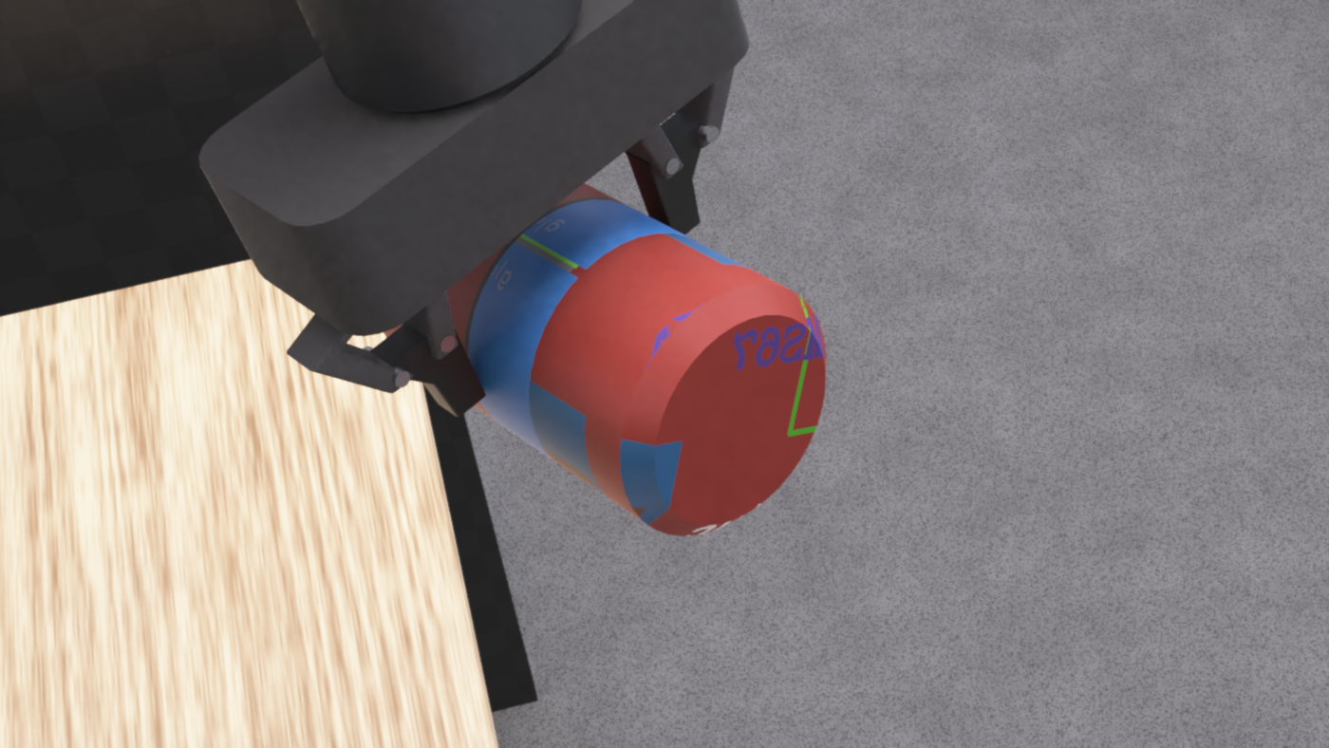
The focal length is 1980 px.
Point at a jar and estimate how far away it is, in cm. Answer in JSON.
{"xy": [644, 362], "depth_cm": 47.4}
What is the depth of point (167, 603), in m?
0.850
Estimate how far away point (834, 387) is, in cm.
175.6
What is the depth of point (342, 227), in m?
0.439
